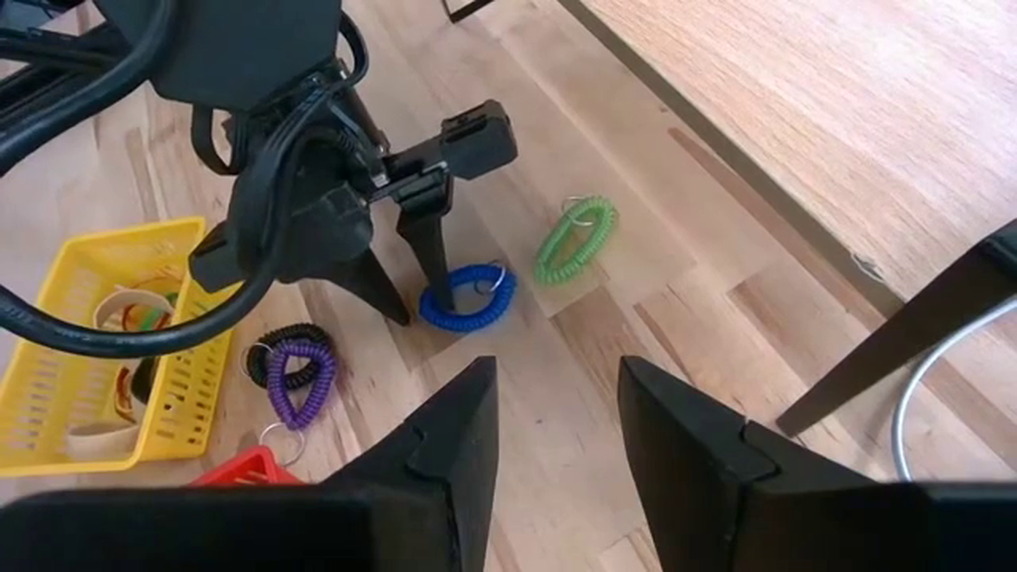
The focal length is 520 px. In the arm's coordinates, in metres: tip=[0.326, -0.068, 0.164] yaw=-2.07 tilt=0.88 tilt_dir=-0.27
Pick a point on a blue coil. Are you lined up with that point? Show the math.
Blue coil: pixel (463, 299)
Going straight down, the gripper lands at: (633, 481)
Offset right in the image ≈ -0.093 m
Offset up in the image ≈ 0.110 m
Image right, in the arm's axes = (cos(yaw), sin(yaw)) = (cos(-2.07), sin(-2.07)) = (-0.479, -0.878)
Image up, in the arm's axes = (-sin(yaw), cos(yaw)) = (0.878, -0.479)
Move = offset right × image right + offset up × image up = -0.093 × (-0.479, -0.878) + 0.110 × (0.878, -0.479) = (0.141, 0.029) m
New position = tip + move = (0.326, -0.068) + (0.141, 0.029) = (0.467, -0.039) m
Length of the move = √(0.141² + 0.029²) = 0.144 m
Lined up (within 0.02 m)? 0.144 ≥ 0.02, so no
